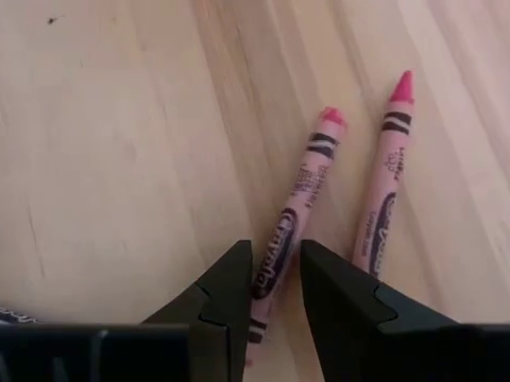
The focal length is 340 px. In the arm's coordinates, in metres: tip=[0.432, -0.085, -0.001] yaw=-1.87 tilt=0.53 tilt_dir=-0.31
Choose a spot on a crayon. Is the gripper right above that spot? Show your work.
Crayon: pixel (393, 138)
Going straight down, the gripper lands at: (281, 252)
Error right in the image ≈ 0.038 m
Error up in the image ≈ 0.038 m
Image right, in the arm's axes = (cos(yaw), sin(yaw)) = (cos(-1.87), sin(-1.87)) = (-0.295, -0.956)
Image up, in the arm's axes = (-sin(yaw), cos(yaw)) = (0.956, -0.295)
Move = error right * image right + error up * image up = 0.038 * (-0.295, -0.956) + 0.038 * (0.956, -0.295) = (0.025, -0.048) m
New position = tip + move = (0.432, -0.085) + (0.025, -0.048) = (0.457, -0.133) m
Length of the move = sqrt(0.025^2 + (-0.048)^2) = 0.054 m
Lined up (within 0.02 m)? 0.054 >= 0.02, so no
